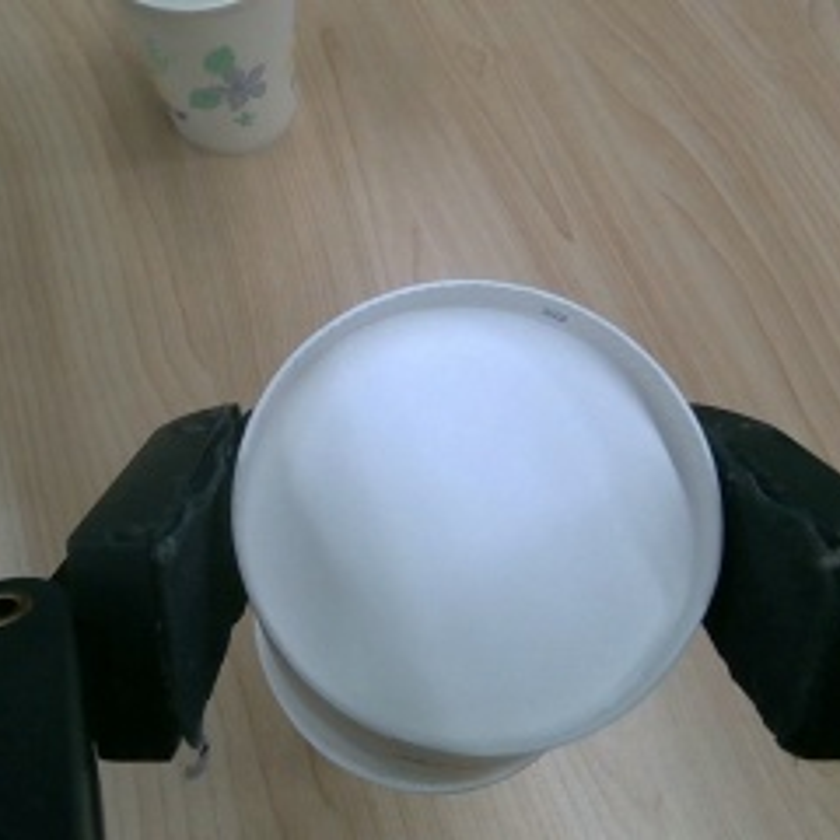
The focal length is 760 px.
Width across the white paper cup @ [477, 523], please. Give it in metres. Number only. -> 0.052
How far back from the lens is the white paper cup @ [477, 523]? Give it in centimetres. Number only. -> 8.4
